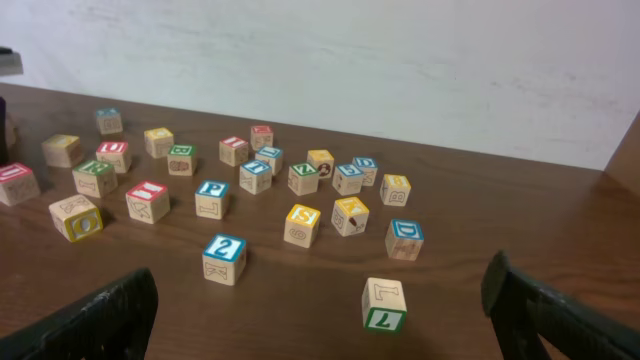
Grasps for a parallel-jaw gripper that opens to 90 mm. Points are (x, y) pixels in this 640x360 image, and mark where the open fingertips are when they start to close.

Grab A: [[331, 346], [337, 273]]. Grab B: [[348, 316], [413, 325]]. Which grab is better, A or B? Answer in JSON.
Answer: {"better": "B", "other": "misses"}

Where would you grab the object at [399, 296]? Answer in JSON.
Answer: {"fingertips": [[349, 309], [408, 314]]}

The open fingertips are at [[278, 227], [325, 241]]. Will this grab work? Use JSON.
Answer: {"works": true}

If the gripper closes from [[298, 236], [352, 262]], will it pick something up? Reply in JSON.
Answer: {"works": false, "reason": "finger_hits_object"}

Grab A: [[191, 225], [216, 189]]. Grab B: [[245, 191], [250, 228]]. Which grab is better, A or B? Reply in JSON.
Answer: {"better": "A", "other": "misses"}

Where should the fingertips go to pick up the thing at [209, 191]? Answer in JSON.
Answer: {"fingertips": [[191, 203], [236, 211]]}

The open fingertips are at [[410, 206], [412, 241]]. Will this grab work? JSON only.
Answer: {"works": false, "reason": "finger_hits_object"}

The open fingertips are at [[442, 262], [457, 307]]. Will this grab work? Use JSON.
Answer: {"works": false, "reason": "misses"}

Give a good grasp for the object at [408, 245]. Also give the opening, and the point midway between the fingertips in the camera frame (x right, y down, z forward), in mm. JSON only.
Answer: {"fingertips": [[376, 243], [424, 250]], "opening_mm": 53, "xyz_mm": [91, 74, 354]}

